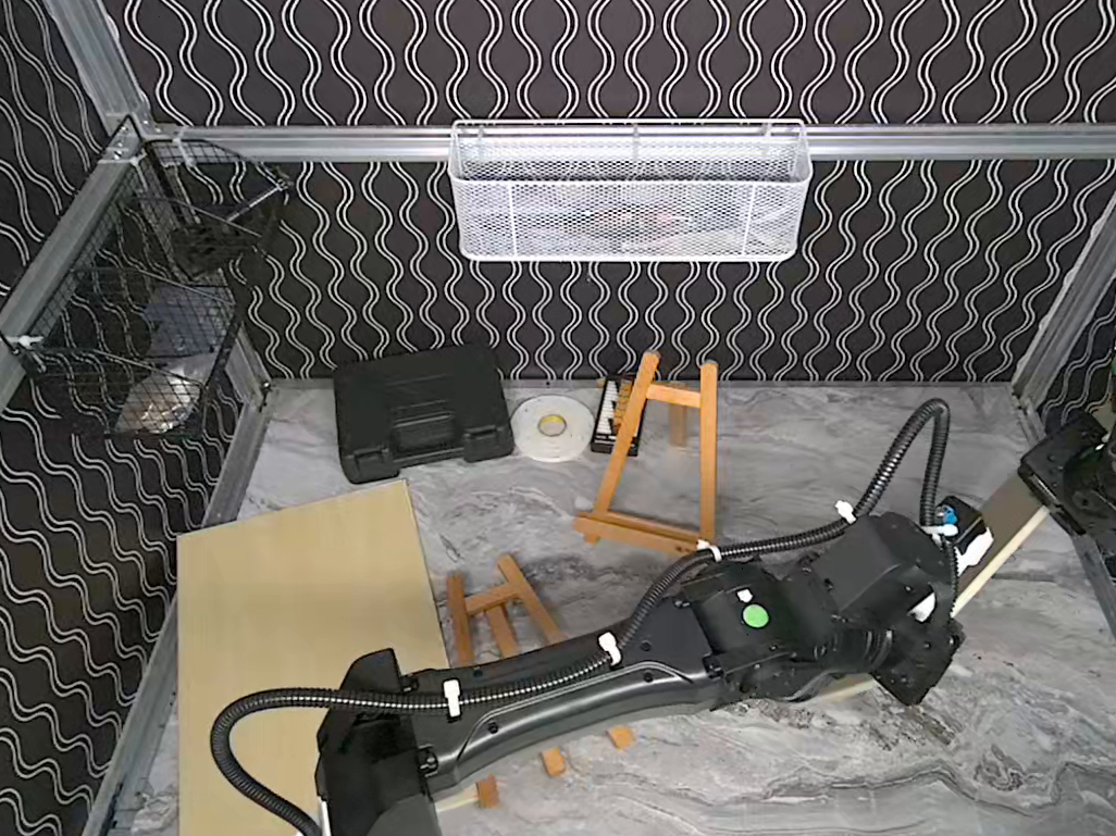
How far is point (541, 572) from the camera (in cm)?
102.7
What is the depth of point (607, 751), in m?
0.881
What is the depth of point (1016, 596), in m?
1.009
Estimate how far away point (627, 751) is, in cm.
88.4
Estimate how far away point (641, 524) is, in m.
1.008
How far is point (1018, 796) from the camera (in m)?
0.858
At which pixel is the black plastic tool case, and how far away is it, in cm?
(393, 413), 112.0 cm
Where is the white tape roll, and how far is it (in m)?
(546, 427), 1.179 m
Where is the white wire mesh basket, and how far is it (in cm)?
(671, 183), 61.1 cm
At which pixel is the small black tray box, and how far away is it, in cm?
(600, 440), 114.3 cm
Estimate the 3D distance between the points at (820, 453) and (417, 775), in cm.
83.3
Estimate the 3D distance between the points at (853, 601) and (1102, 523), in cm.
27.6
